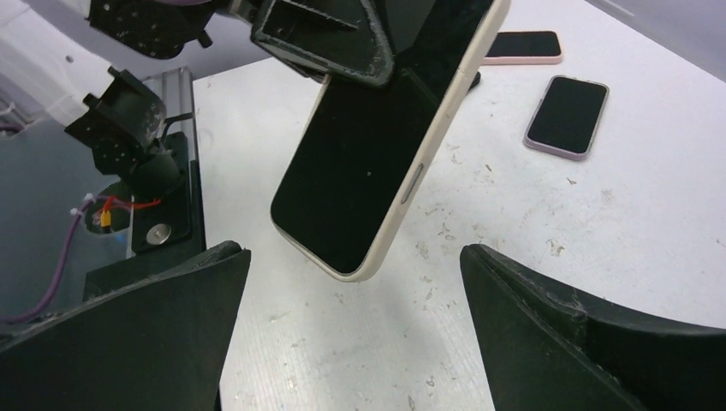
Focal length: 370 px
Going by depth from the camera, is the spot at pixel column 634, row 27 the nearer one relative to the spot at pixel column 98, row 89? Answer in JSON.
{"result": false}
Going by depth from the camera, is the spot at pixel column 322, row 366 the nearer one relative to the spot at pixel column 552, row 235? Answer in JSON.
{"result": true}
Going by depth from the camera, is the spot at pixel column 119, row 241 the nearer one relative to the spot at pixel column 687, row 225? Answer in JSON.
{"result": false}
What depth would a depth sensor at the camera report for the spot at pixel column 44, row 91 in centimetres? Answer in JSON.
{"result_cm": 34.2}
